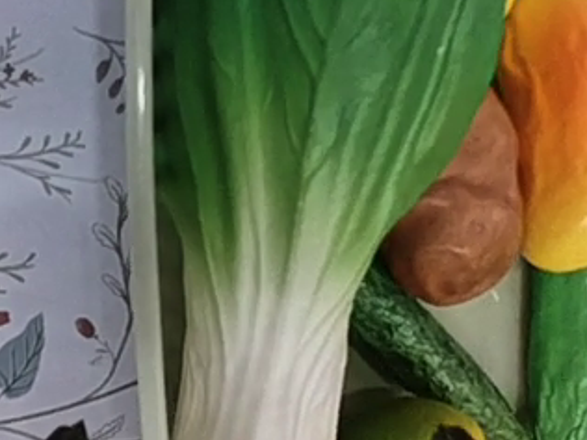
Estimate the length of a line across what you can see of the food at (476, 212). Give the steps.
Actual size ≈ 5.5 cm
Edges: (417, 296), (516, 157)
Size in pixels = √((516 - 417)² + (296 - 157)²) = 171 px
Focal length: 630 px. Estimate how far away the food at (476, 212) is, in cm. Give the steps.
Distance from the camera = focal length · actual size / size in pixels = 630 · 5.5 / 171 = 20.3 cm
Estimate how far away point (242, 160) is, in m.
0.141
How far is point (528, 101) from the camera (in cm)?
20.7
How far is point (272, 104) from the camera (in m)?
0.137
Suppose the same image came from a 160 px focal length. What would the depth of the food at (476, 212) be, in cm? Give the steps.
Distance from the camera = focal length · actual size / size in pixels = 160 · 5.5 / 171 = 5.1 cm
